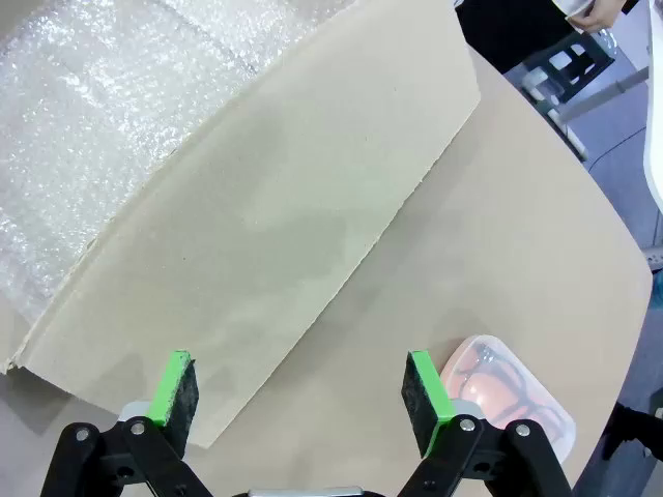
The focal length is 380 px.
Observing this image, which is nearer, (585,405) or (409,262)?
(409,262)

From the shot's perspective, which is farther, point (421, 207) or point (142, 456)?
point (421, 207)

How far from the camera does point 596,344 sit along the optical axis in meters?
0.315

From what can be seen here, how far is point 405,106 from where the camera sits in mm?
222

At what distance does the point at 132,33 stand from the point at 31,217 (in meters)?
0.155

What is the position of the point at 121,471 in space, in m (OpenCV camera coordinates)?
(-0.058, 0.060, 0.080)

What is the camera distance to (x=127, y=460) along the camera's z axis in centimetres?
7.9

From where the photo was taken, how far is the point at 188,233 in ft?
0.500

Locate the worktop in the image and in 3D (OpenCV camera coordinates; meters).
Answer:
[497,260], at (0.136, 0.004, 0.287)

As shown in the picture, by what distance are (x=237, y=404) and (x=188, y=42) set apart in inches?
9.96

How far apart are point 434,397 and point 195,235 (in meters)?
0.116

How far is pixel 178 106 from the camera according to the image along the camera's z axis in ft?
0.745

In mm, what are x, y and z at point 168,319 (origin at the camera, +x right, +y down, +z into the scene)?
(-75, 29, 159)

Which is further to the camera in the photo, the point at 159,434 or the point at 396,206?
the point at 396,206

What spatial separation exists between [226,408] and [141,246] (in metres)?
0.116

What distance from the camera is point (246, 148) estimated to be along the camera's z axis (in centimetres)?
15.8

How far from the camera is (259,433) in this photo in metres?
0.228

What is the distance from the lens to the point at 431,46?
21.9 cm
